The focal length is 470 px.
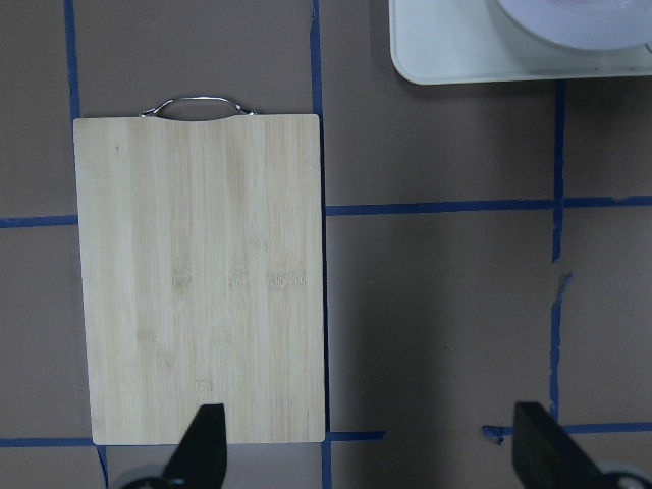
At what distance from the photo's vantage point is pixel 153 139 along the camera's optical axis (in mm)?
464

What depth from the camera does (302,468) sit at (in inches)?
19.68

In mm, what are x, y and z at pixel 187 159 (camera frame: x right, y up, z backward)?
(-139, 86, -466)

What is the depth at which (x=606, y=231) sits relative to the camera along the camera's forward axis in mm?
467

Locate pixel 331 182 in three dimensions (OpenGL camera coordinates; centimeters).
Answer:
(0.3, 6.4, -47.2)

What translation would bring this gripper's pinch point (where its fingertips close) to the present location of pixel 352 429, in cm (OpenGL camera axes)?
(1.3, -13.5, -33.6)

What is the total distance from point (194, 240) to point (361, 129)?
0.200 meters

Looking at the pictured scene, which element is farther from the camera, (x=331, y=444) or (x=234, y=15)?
(x=331, y=444)

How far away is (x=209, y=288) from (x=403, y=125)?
0.831 ft

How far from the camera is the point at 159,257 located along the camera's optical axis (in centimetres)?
47.4

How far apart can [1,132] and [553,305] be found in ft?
1.901

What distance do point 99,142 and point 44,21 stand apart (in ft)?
0.420

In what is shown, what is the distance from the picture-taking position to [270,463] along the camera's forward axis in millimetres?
500

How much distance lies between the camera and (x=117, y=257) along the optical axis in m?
0.475

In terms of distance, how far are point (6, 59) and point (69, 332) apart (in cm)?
27.9

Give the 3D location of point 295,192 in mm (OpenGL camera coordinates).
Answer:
(-32, 54, -467)

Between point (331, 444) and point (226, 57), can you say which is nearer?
point (226, 57)

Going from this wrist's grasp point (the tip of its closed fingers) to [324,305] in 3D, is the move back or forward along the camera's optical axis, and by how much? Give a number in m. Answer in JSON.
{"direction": "forward", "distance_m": 0.323}

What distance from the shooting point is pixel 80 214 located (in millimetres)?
471

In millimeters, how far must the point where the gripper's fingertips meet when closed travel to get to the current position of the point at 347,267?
321

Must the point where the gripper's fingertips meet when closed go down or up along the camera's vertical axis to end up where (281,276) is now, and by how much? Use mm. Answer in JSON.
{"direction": "up", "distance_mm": 27}

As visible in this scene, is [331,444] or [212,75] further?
[331,444]

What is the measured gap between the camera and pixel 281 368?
48.4 cm

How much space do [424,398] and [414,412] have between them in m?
0.018

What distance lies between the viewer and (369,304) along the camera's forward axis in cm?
48.3
